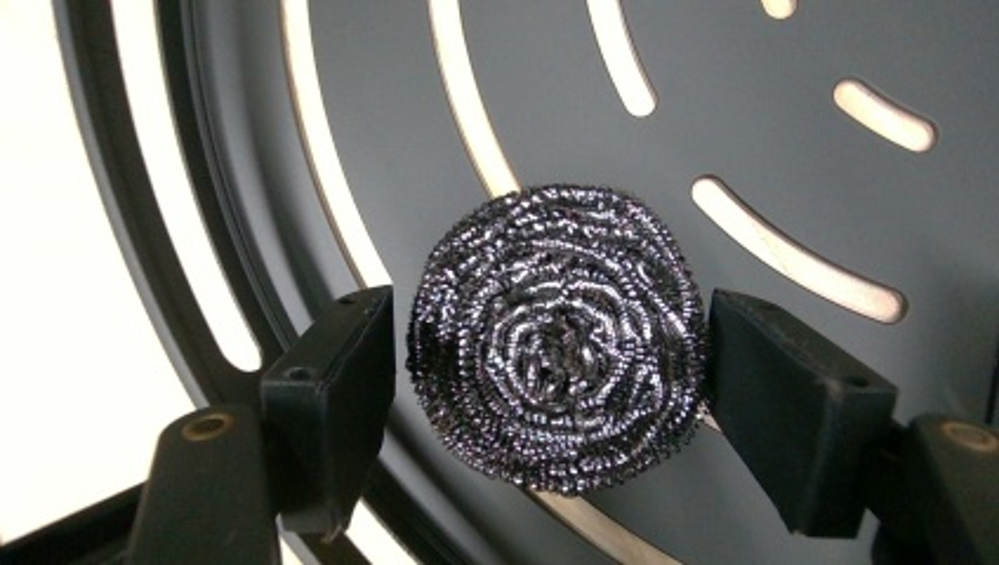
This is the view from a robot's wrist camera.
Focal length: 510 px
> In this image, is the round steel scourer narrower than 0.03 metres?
No.
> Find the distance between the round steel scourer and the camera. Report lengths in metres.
~0.078 metres.
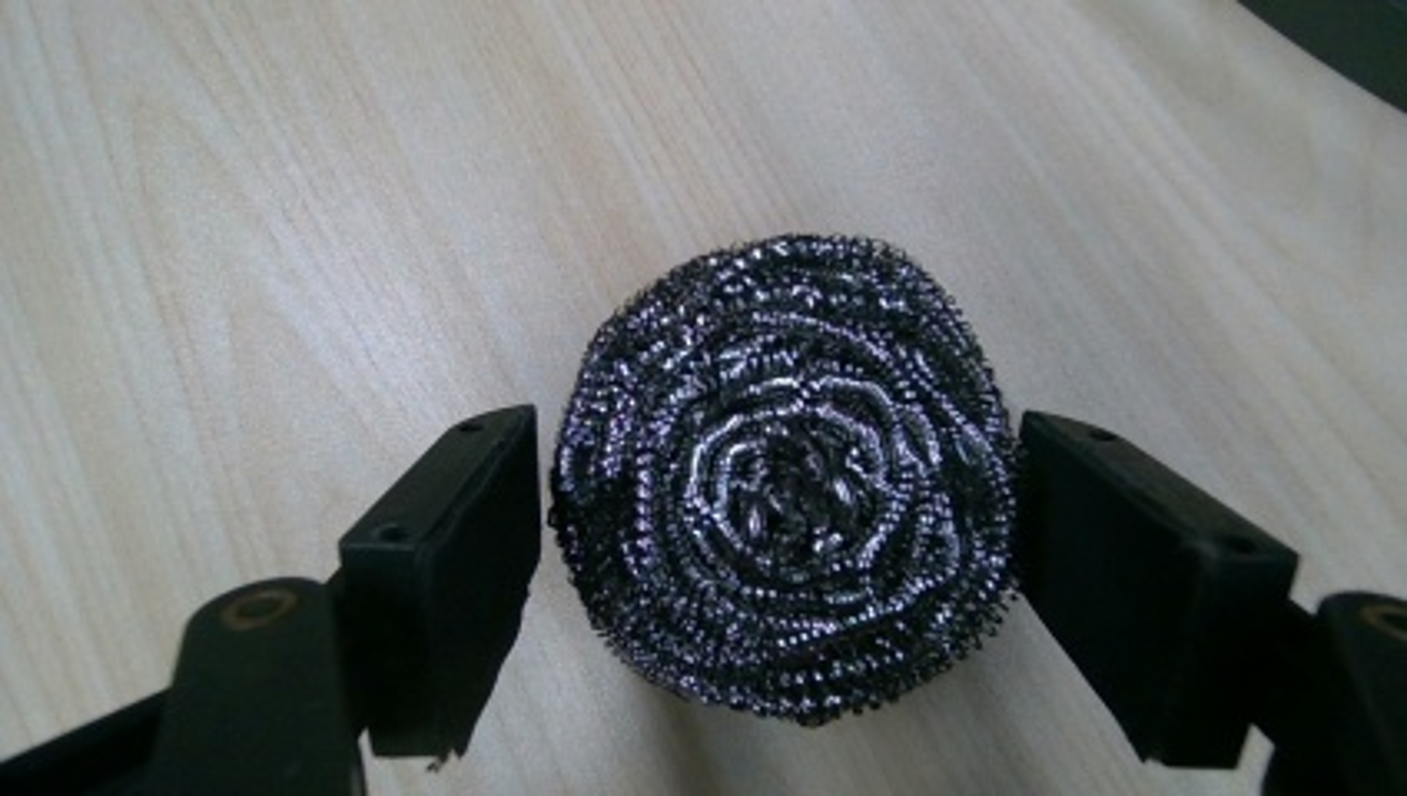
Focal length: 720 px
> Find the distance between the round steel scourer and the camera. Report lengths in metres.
~0.080 metres.
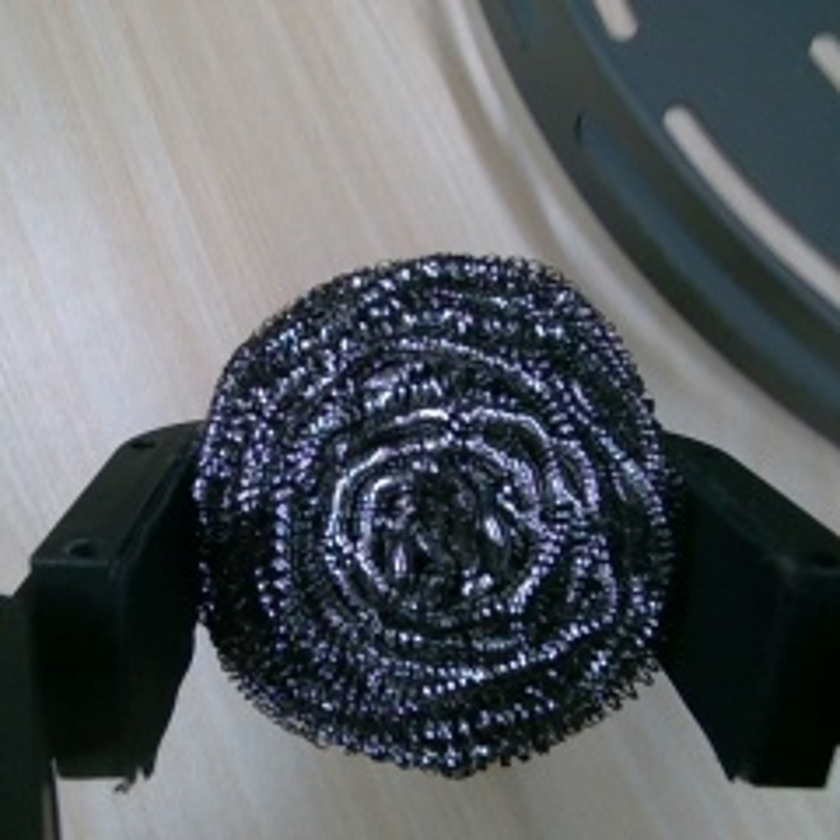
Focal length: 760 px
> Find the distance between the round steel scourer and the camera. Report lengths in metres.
~0.069 metres.
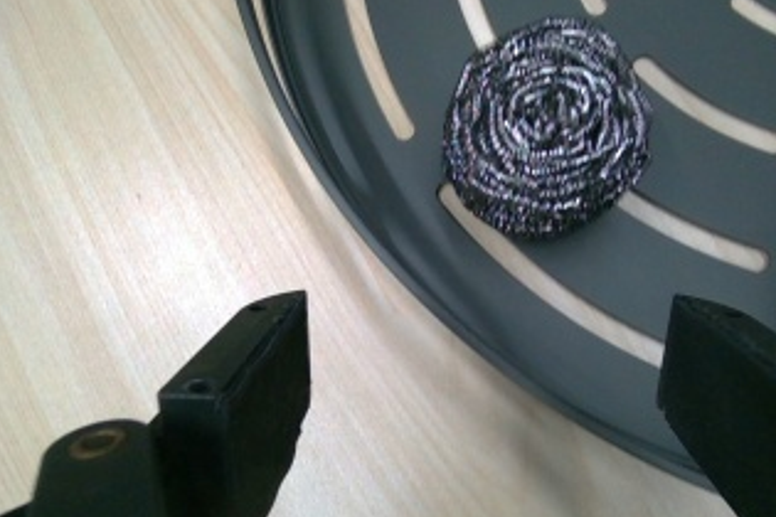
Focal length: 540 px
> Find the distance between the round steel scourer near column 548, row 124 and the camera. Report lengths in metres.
~0.142 metres.
